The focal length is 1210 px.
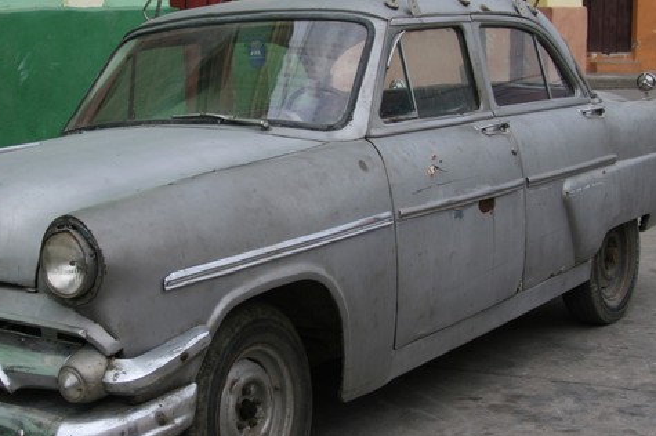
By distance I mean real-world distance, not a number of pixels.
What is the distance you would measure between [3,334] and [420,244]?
1.68 meters

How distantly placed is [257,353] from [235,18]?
1.64m

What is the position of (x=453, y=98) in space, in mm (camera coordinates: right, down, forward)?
(525, -501, 5126)

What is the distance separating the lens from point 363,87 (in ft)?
15.1

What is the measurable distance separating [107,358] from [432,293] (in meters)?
1.65

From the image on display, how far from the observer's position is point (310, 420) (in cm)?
417

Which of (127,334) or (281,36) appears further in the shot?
(281,36)

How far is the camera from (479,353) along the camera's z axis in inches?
232

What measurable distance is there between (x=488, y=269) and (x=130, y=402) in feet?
6.65

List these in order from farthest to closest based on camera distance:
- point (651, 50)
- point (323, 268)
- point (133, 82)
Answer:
point (651, 50)
point (133, 82)
point (323, 268)

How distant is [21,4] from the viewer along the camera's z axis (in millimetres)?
7496

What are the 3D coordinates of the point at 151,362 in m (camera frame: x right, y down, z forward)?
(-0.50, 0.41, 3.38)

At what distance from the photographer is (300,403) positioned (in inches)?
162

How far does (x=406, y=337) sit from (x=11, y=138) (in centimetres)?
369

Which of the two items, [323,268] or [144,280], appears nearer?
[144,280]

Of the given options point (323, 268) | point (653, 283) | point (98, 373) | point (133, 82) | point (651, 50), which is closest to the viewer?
point (98, 373)

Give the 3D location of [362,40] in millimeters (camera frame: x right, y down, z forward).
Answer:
(133, -689, 4724)

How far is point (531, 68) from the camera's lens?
5.79 meters

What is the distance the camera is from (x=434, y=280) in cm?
464

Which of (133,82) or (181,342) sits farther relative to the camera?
(133,82)

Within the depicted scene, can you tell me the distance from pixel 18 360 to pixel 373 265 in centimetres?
139

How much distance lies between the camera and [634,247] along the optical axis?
6.46m

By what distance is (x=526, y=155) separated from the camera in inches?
208
